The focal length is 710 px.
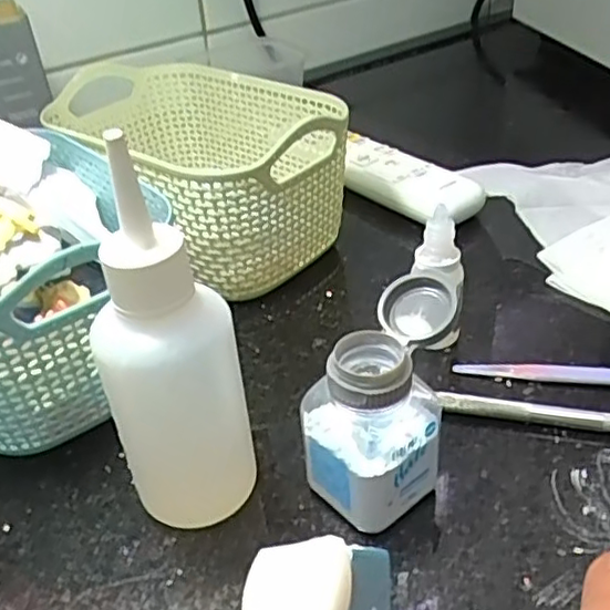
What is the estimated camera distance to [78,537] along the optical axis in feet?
0.892

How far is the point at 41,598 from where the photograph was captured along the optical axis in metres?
0.252

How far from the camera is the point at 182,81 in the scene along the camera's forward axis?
1.527 ft

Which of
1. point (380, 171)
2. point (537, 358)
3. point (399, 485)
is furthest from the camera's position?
point (380, 171)

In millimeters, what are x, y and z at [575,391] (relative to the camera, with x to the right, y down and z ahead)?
(123, 39, 318)

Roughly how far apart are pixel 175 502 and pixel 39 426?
72 millimetres

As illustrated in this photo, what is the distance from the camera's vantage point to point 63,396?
29.1 centimetres

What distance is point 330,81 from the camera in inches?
30.26

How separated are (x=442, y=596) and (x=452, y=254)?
0.150 meters

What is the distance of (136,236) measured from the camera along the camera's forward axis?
0.701ft

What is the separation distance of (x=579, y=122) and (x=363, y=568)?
62.6 cm

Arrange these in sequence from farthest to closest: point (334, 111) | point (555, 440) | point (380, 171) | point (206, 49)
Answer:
point (206, 49), point (380, 171), point (334, 111), point (555, 440)

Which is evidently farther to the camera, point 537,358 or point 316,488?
point 537,358

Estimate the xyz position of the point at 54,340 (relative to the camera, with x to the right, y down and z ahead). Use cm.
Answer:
(-9.7, 1.4, 27.5)

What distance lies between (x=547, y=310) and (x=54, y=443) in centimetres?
25.1

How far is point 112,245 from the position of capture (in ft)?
0.705

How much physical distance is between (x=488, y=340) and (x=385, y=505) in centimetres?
13.1

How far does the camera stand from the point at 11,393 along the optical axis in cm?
27.6

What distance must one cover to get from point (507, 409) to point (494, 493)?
0.043 m

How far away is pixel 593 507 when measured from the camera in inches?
10.47

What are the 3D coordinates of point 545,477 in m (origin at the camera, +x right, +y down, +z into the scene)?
(0.096, 0.069, 0.279)

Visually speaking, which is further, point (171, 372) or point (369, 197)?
point (369, 197)
